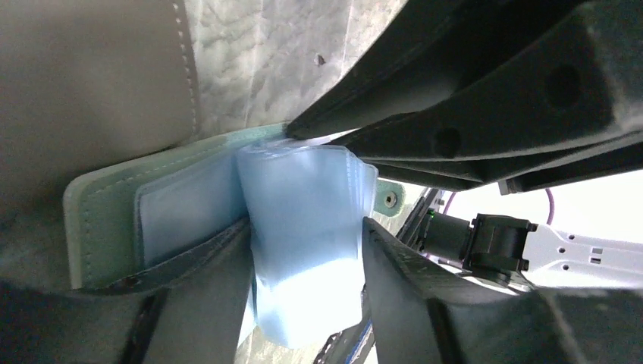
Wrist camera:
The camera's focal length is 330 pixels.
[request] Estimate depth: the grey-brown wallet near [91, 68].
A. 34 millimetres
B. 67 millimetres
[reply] B.
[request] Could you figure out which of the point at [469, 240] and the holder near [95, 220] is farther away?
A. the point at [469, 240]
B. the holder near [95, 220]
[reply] A.
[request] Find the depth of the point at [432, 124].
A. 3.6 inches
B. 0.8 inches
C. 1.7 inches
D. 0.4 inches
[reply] A.
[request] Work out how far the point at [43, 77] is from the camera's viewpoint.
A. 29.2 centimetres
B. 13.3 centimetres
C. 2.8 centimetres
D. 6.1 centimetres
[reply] D.
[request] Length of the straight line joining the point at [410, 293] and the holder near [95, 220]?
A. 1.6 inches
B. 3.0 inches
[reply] B.
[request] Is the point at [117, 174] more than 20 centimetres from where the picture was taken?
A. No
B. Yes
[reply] A.
